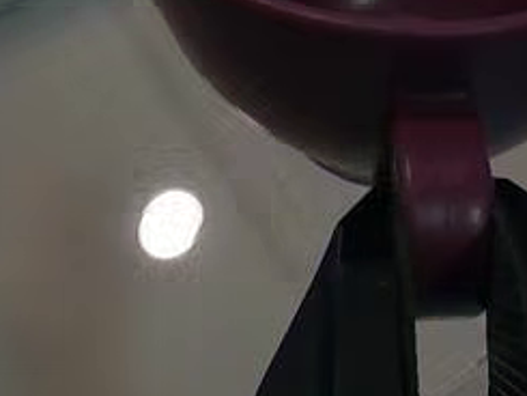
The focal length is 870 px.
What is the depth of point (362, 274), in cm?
8.4
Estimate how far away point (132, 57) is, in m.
0.828
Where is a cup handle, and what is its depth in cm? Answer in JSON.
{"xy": [442, 175], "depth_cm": 9.5}
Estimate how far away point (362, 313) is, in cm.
7.9
